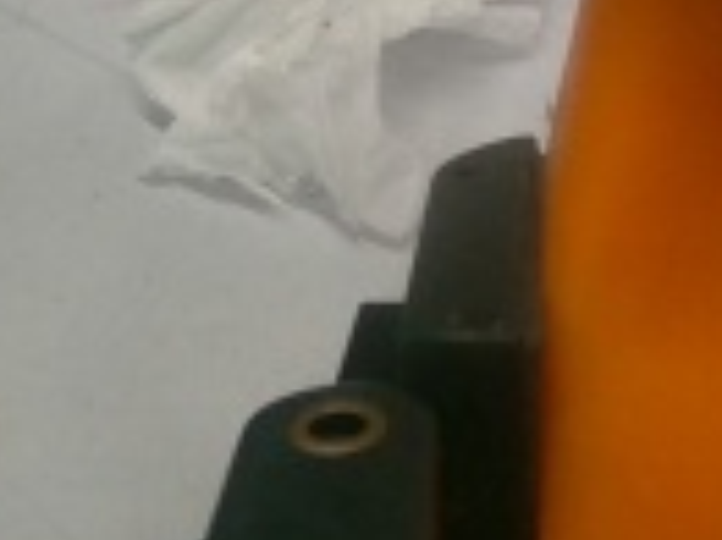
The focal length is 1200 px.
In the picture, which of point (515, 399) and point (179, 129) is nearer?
point (515, 399)

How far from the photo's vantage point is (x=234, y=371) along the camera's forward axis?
26.1cm

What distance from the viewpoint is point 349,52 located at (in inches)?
11.10

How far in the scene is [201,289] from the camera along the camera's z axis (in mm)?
279

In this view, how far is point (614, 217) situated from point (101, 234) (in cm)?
23.1

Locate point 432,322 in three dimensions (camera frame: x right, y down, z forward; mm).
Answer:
(5, 3, 78)

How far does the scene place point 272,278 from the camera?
0.899 ft

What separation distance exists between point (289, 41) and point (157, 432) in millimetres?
97

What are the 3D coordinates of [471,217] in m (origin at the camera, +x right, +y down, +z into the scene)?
(0.009, -0.004, 0.092)

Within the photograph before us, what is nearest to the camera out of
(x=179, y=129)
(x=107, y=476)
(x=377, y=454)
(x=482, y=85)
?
(x=377, y=454)

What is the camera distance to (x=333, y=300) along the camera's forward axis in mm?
263

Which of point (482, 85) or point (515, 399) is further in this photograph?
point (482, 85)

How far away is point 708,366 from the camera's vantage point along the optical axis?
0.076 metres

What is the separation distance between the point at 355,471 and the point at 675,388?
22 mm

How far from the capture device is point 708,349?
7.7 cm

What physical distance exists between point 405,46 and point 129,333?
0.094 m

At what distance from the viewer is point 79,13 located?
1.205 feet

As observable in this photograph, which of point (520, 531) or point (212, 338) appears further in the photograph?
point (212, 338)

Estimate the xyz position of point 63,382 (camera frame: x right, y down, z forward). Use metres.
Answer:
(-0.063, 0.024, 0.276)

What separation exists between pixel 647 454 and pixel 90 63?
0.979 ft

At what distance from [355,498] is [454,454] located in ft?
0.041

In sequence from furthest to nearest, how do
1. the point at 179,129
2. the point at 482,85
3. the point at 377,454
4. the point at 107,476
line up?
the point at 179,129 > the point at 482,85 > the point at 107,476 > the point at 377,454

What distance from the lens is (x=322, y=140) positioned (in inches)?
11.25
